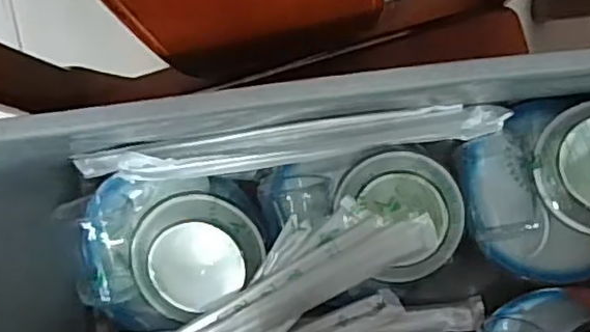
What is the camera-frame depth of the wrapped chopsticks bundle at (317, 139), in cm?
50.8
